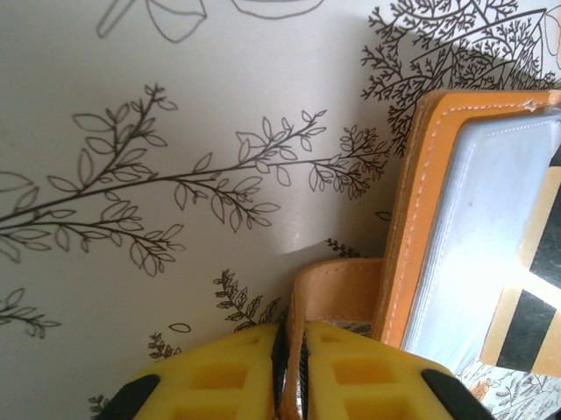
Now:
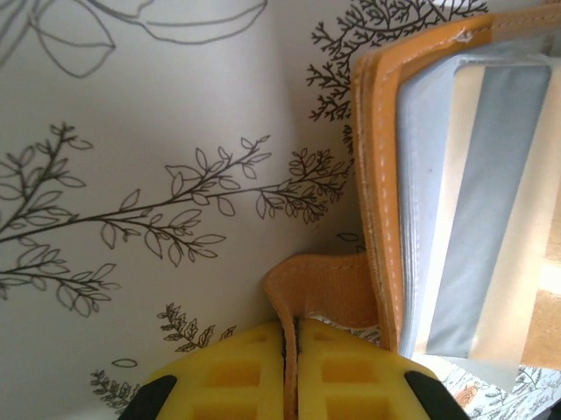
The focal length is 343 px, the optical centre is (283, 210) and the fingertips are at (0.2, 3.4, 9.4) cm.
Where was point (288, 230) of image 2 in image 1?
[334, 204]
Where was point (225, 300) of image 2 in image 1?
[274, 271]
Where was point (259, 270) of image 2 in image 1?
[305, 242]
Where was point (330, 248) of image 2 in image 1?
[368, 224]
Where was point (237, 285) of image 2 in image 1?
[286, 256]
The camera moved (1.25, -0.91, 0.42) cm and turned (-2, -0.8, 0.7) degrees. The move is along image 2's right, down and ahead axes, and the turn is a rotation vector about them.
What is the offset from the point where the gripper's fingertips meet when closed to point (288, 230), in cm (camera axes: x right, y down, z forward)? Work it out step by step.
In image 1: (334, 204)
Lens distortion: small
With the camera's turn undone = (334, 204) rotated by (2, 0.8, -0.7) degrees = (339, 191)
Disparity in x = 339 - 288 = 51 px
Pixels from centre = 339 - 283 = 56 px
Depth = (focal length * move right - pixels from centre * move ahead) / disparity = (343 * 1.25 - 56 * 0.42) / 51 = (428.75 - 23.52) / 51 = 405.23 / 51 = 7.9 cm
Right of the camera = (x - centre x) * depth / focal length = (288 - 283) * 7.9 / 343 = 0.1 cm
Down from the camera = (y - centre y) * depth / focal length = (230 - 210) * 7.9 / 343 = 0.5 cm
Offset = (right, down, depth) - fingertips = (0.1, 0.5, 7.9) - (0.2, 3.4, 9.4) = (-0.1, -2.9, -1.5) cm
If I closed now, would that point be between the fingertips? no
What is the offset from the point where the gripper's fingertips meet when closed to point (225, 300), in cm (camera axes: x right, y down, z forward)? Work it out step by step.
In image 1: (274, 271)
Lens distortion: small
With the camera's turn undone = (274, 271) rotated by (2, 0.8, -0.7) degrees = (279, 259)
Disparity in x = 279 - 225 = 54 px
Pixels from centre = 279 - 283 = -4 px
Depth = (focal length * move right - pixels from centre * move ahead) / disparity = (343 * 1.25 - (-4) * 0.42) / 54 = (428.75 - (-1.68)) / 54 = 430.43 / 54 = 8.0 cm
Right of the camera = (x - centre x) * depth / focal length = (225 - 283) * 8.0 / 343 = -1.4 cm
Down from the camera = (y - centre y) * depth / focal length = (300 - 210) * 8.0 / 343 = 2.1 cm
Offset = (right, down, depth) - fingertips = (-1.4, 2.1, 8.0) - (0.2, 3.4, 9.4) = (-1.6, -1.3, -1.4) cm
If I closed now, would that point be between the fingertips? no
